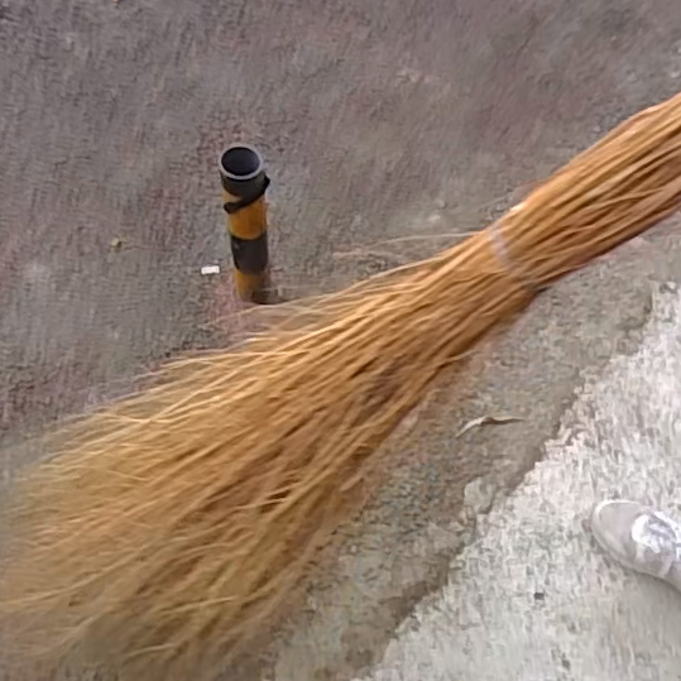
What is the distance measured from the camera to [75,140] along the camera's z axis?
1389mm

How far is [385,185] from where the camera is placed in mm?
1395

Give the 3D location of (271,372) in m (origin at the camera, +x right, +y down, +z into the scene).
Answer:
(-0.064, 0.029, 0.661)

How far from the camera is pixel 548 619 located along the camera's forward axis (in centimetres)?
103.0

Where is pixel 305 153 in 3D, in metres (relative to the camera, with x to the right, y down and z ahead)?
(-0.070, -0.369, 1.422)

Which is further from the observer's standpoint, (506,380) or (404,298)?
(506,380)

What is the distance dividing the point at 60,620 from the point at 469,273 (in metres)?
0.541

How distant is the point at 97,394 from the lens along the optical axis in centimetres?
114.2

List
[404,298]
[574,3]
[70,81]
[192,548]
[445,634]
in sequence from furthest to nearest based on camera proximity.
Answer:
[574,3], [70,81], [445,634], [192,548], [404,298]

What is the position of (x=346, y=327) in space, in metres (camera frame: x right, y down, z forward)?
(0.006, -0.011, 0.616)

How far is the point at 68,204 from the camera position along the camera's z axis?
1.325 m

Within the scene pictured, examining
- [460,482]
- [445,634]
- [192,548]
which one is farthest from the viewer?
[460,482]

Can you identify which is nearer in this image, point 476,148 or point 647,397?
point 647,397

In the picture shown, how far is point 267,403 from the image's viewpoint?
65.3 cm

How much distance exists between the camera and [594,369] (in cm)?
124.8

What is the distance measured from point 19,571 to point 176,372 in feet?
0.846

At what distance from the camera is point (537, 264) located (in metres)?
0.501

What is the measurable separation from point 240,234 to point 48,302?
15.41 inches

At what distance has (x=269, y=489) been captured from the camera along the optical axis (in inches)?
25.68

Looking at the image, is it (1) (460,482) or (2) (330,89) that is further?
(2) (330,89)

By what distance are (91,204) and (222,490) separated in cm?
83.9

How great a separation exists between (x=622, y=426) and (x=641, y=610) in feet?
0.972

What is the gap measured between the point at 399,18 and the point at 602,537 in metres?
1.177
